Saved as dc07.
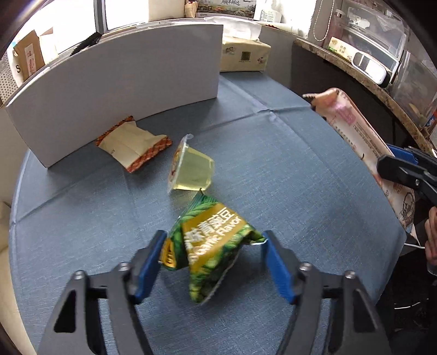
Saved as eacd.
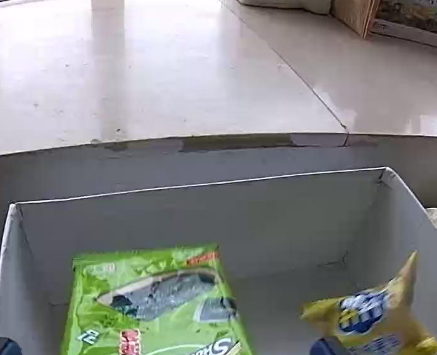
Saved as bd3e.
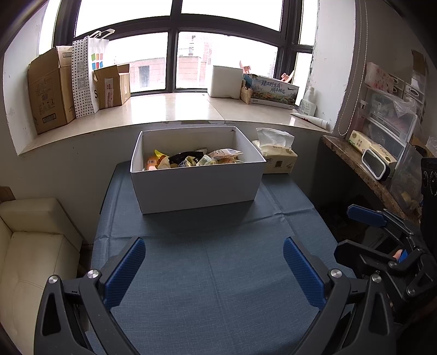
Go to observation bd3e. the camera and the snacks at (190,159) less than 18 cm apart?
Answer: No
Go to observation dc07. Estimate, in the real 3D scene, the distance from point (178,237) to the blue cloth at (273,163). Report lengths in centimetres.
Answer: roughly 12.6 cm
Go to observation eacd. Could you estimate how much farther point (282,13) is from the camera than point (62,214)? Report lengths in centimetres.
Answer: 35.5 cm.
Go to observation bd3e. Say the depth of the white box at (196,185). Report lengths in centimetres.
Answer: Its depth is about 34.9 cm.
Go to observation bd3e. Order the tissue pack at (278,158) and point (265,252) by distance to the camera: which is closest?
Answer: I'd say point (265,252).
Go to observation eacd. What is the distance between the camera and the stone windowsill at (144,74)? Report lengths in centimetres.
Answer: Estimated at 35.7 cm.
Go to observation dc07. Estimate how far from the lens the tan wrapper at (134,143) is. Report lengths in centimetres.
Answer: Approximately 15.1 cm.
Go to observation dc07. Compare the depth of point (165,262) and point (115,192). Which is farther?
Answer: Point (115,192).
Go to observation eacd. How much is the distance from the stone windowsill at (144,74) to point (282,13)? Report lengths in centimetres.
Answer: Roughly 33.8 cm.
